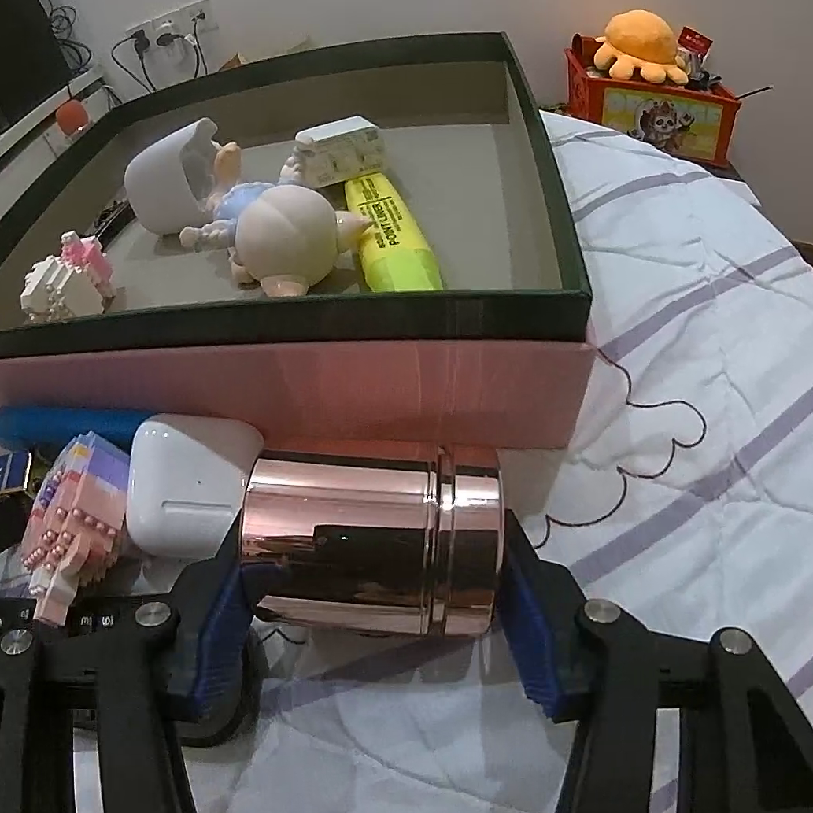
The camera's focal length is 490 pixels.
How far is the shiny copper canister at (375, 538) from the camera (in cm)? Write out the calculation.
Actual size ≈ 5.3 cm
Edge pixels: (242, 533), (503, 543)
Size in pixels = sqrt((503 - 242)^2 + (543 - 533)^2) = 261 px
Distance from the camera = focal length * actual size / size in pixels = 490 * 5.3 / 261 = 10.0 cm
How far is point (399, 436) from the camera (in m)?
0.14
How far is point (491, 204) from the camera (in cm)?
20.4
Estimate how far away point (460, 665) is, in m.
0.11
